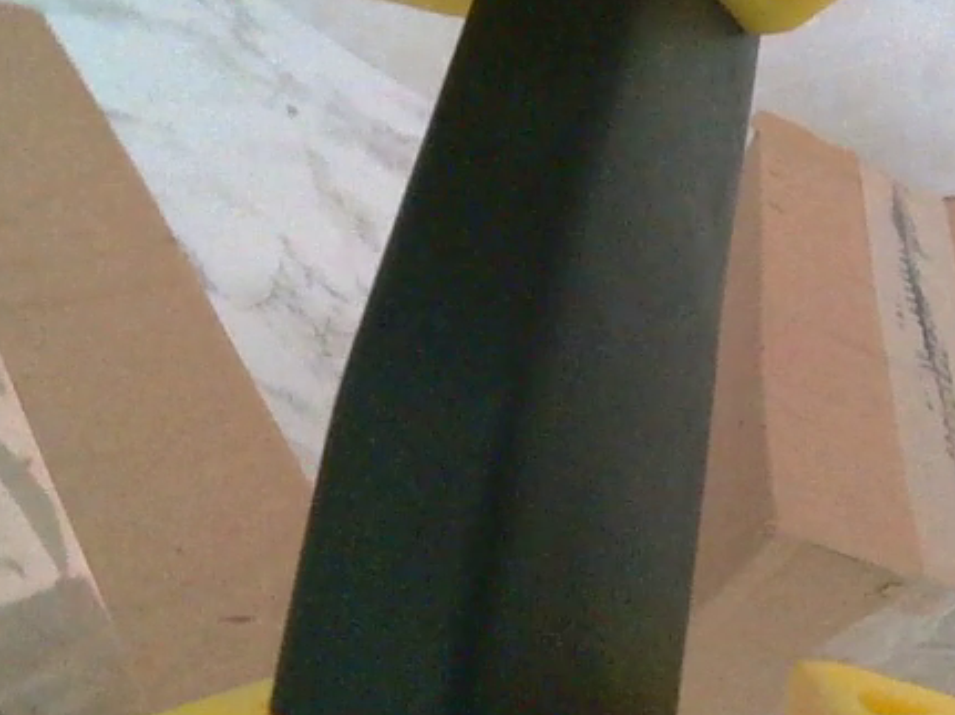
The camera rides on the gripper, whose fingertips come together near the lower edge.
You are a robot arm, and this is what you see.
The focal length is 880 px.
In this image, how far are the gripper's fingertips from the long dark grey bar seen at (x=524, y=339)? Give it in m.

0.056

